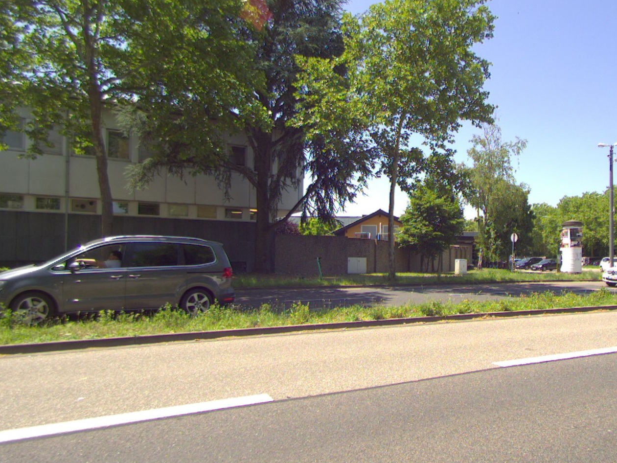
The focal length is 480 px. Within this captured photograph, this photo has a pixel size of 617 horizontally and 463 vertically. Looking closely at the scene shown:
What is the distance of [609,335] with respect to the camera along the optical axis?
7.63m

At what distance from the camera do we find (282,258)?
2967 cm

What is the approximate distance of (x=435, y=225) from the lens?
34616 millimetres

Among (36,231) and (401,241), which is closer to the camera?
(36,231)

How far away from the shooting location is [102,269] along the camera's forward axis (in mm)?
9989

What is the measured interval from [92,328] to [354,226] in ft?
191

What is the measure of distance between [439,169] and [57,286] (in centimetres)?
1590

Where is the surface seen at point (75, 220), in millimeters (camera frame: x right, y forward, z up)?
(-11461, 25483, 490)

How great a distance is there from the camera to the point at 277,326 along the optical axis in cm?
866

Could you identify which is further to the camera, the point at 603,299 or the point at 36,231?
the point at 36,231

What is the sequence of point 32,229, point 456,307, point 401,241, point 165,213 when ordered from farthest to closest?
point 401,241 > point 165,213 > point 32,229 > point 456,307

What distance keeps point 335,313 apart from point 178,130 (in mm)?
10549

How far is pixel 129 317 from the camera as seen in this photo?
8.83m

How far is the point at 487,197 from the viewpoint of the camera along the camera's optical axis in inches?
1557

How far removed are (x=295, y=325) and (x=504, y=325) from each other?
3.94 m

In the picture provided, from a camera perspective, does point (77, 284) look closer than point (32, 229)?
Yes

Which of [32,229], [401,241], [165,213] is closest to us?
[32,229]

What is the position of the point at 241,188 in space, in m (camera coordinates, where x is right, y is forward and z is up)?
(-3.73, 28.29, 2.34)

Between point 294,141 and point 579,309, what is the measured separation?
14.4 metres

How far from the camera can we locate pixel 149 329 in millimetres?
8064

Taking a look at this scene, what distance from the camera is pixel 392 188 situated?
20564 mm

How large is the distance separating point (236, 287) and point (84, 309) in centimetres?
296

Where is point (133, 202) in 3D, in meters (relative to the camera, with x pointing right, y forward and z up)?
(-9.07, 26.59, 1.42)
